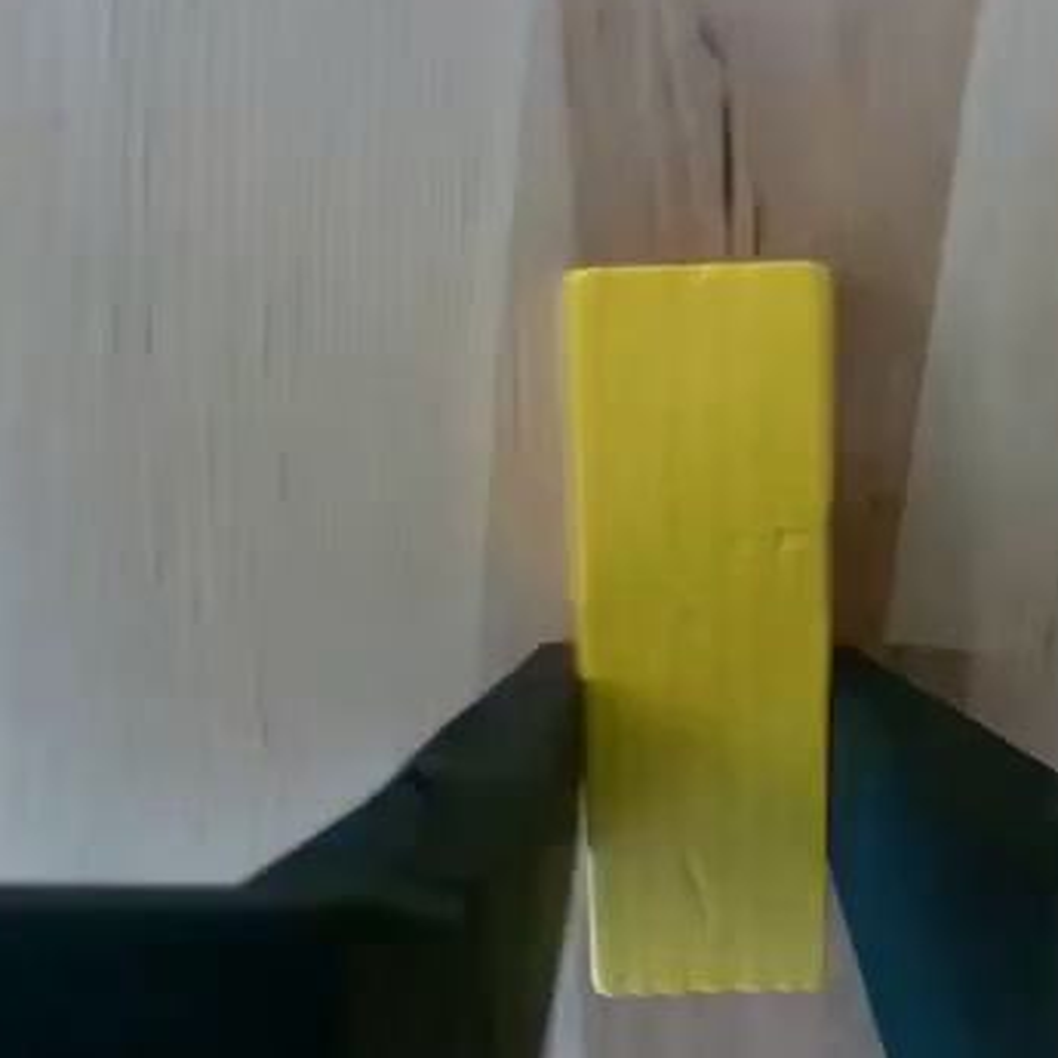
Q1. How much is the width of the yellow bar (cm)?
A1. 2.5 cm.

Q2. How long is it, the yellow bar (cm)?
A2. 7.2 cm.

